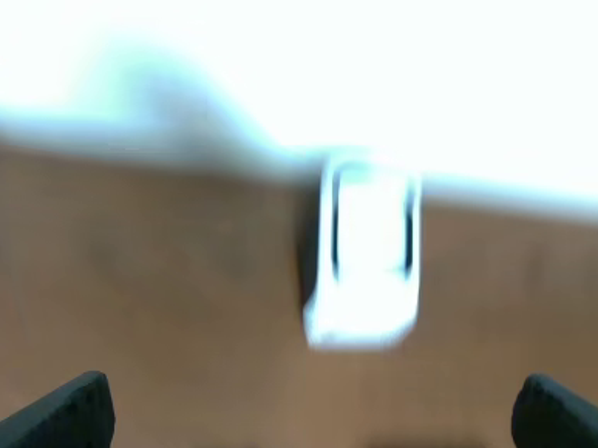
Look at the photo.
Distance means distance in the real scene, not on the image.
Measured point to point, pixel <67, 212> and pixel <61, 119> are 0.08 m apart.
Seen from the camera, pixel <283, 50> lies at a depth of 0.35 m.
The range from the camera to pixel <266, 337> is 0.43 m.
